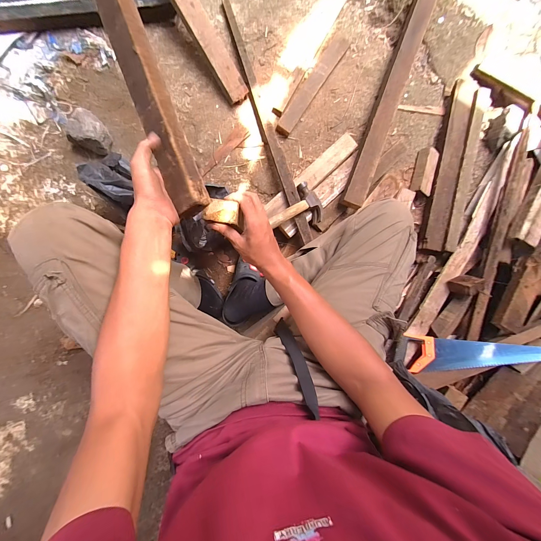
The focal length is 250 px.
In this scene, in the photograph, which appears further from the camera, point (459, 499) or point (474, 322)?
point (474, 322)

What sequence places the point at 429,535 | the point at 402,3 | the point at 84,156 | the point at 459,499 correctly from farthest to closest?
the point at 402,3
the point at 84,156
the point at 459,499
the point at 429,535

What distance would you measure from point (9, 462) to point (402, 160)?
1.52m

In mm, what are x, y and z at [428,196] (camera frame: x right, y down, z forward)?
(520, -243, 839)

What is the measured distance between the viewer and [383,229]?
0.51 m

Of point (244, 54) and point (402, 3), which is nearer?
point (244, 54)

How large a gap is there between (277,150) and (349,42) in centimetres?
43.0

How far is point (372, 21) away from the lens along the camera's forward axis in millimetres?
852

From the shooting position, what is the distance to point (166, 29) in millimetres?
742

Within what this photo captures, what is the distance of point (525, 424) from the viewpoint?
0.74 m

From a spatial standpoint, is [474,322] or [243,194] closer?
[243,194]

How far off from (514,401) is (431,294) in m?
0.38

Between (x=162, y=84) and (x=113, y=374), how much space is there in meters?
0.42

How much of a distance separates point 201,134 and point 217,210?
1.556ft

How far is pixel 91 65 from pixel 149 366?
0.90 m

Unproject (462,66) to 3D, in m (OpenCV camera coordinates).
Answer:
(0.661, -0.701, 0.877)

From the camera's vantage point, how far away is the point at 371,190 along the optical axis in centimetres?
80.6

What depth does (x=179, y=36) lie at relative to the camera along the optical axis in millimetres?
748

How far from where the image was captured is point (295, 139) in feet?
2.63

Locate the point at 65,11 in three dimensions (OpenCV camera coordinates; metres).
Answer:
(-0.553, -0.698, 0.686)

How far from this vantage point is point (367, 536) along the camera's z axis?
19.2cm

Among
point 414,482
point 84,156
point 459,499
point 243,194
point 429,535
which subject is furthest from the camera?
point 84,156

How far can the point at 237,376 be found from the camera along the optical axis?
42.3cm
